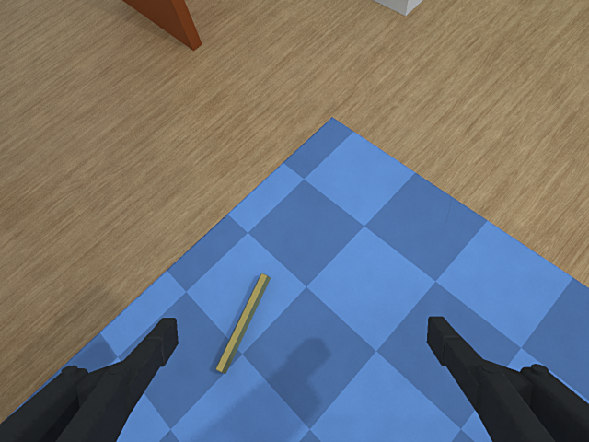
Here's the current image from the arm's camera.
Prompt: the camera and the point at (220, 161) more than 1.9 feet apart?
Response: Yes

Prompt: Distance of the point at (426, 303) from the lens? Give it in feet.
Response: 0.7 feet

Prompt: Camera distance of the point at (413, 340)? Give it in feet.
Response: 0.7 feet

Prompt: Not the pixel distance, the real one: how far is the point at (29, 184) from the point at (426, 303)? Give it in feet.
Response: 4.7 feet

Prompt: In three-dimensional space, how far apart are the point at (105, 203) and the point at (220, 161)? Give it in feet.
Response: 1.3 feet

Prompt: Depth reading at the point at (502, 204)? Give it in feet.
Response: 3.4 feet

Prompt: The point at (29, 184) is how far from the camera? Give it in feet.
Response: 4.2 feet

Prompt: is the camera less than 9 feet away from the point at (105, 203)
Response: Yes

